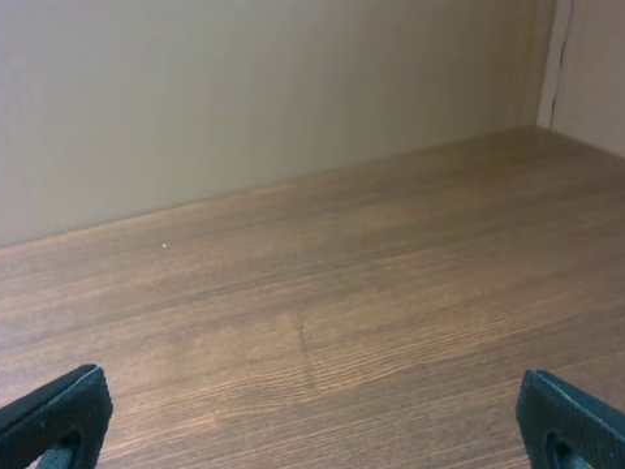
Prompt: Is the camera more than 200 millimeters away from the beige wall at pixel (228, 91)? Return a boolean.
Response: true

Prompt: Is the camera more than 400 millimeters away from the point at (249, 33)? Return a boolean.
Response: true

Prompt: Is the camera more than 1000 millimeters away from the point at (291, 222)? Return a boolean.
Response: false

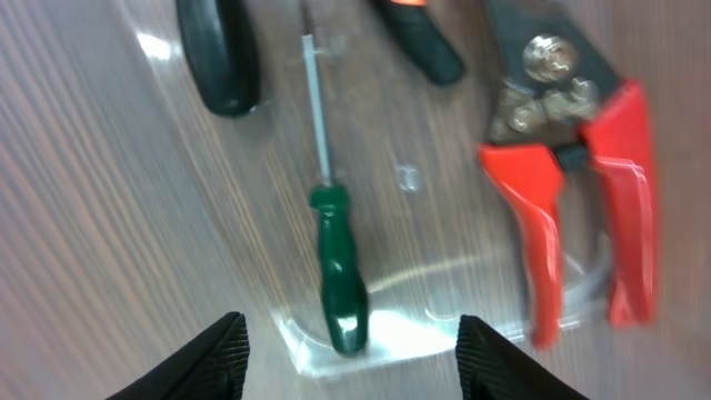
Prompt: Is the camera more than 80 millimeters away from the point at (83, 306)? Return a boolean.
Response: true

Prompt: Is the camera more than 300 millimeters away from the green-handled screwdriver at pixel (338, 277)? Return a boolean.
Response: false

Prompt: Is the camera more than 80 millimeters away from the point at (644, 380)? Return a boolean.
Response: true

